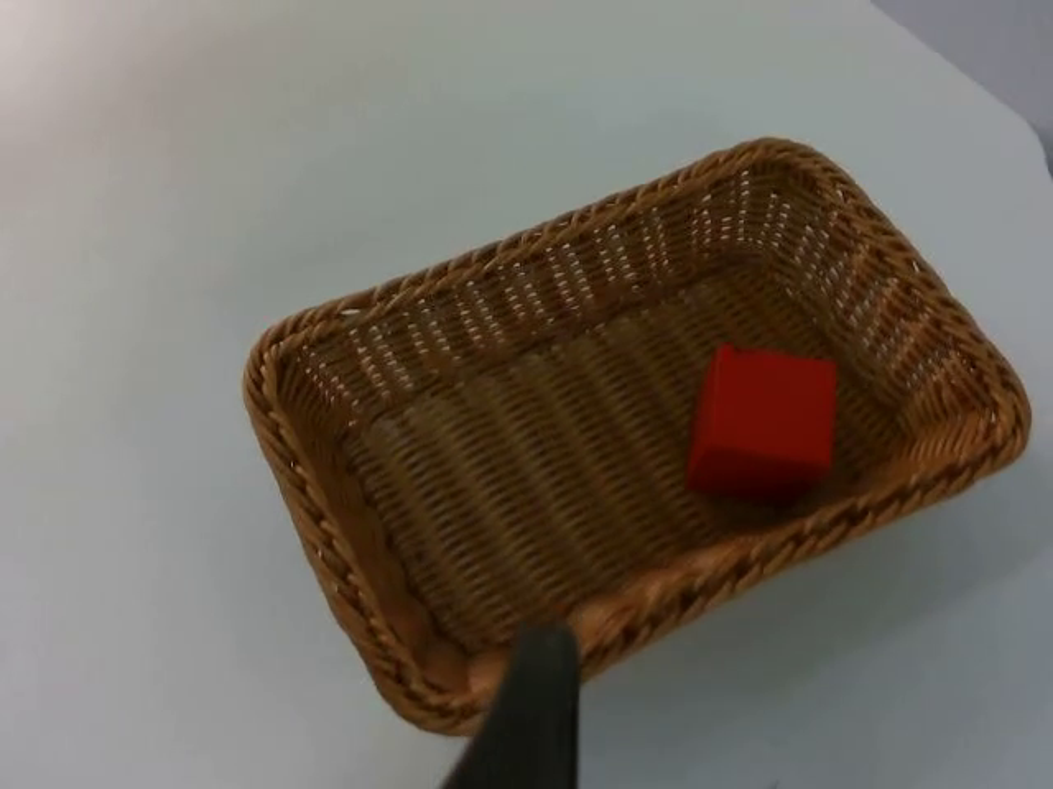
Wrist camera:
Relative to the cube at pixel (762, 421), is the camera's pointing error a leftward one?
yes

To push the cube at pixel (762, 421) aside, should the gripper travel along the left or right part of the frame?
right

